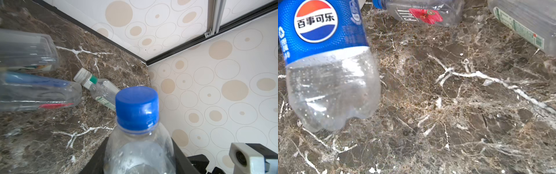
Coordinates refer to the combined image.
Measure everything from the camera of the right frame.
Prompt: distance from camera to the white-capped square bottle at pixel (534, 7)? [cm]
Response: 24.0 centimetres.

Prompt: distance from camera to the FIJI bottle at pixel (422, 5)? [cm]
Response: 30.9 centimetres.

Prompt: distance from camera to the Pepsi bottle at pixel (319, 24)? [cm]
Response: 12.9 centimetres.

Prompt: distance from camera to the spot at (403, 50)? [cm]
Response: 37.1 centimetres.

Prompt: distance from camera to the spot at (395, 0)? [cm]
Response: 33.9 centimetres.

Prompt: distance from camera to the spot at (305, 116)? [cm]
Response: 14.0 centimetres.

